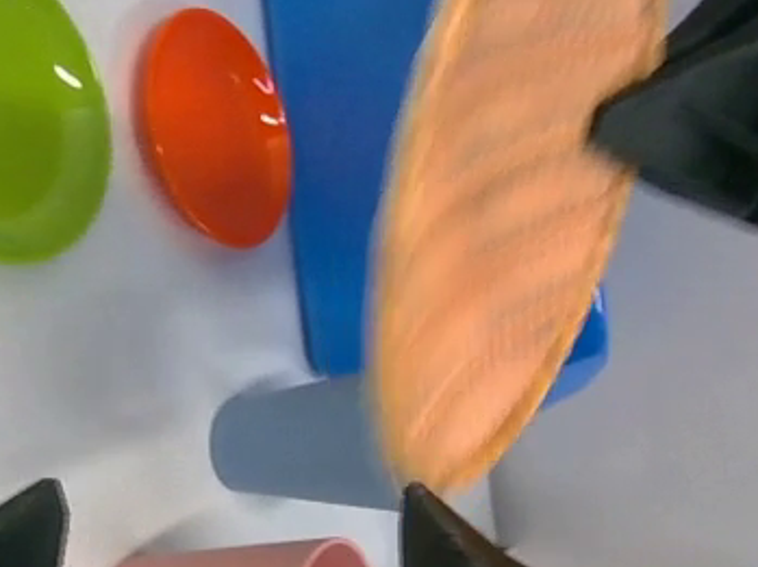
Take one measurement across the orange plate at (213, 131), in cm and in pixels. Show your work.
True size: about 14.7 cm
Opposite edges: (174, 15), (251, 246)
Size in the image = sqrt((251 - 174)^2 + (246 - 15)^2) = 243 px
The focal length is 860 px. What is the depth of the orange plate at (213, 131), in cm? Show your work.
Distance = focal length * true size / size in the image = 860 * 14.7 / 243 = 52.0 cm
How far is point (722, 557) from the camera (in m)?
0.868
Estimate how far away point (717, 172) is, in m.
0.301
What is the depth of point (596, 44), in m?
0.253
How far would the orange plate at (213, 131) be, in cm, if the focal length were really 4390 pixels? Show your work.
Distance = focal length * true size / size in the image = 4390 * 14.7 / 243 = 265.6 cm
